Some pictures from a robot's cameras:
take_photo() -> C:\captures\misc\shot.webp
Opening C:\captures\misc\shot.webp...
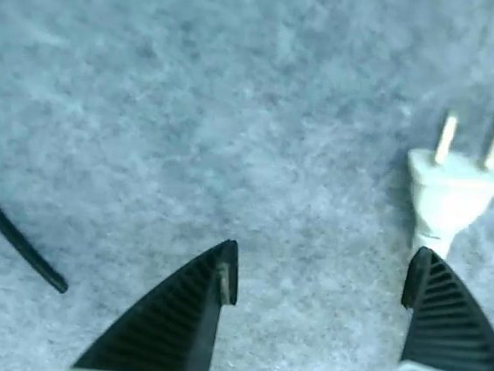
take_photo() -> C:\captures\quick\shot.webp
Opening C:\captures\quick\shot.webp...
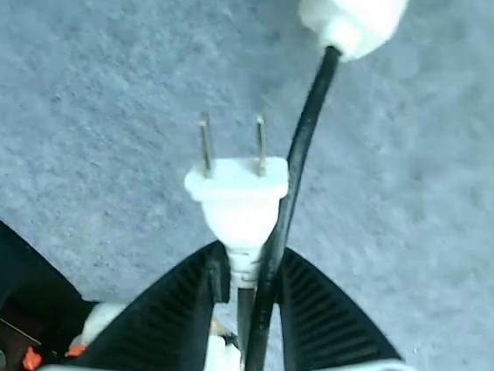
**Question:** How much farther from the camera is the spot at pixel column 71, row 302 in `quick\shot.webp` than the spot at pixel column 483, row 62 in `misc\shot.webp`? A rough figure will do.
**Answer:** 16 centimetres

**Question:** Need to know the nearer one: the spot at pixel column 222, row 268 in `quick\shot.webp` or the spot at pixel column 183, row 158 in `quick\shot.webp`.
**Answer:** the spot at pixel column 222, row 268 in `quick\shot.webp`

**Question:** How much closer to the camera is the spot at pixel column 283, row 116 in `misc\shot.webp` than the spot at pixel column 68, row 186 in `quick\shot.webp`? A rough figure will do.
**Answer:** 10 centimetres

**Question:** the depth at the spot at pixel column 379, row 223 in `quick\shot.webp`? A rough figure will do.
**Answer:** approximately 20 centimetres

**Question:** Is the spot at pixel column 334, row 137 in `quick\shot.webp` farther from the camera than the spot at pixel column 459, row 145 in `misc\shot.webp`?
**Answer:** yes

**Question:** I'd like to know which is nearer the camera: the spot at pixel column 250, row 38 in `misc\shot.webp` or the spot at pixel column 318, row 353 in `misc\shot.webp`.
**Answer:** the spot at pixel column 250, row 38 in `misc\shot.webp`

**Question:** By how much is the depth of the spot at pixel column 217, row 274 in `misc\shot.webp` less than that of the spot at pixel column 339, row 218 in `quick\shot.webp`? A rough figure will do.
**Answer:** 10 centimetres

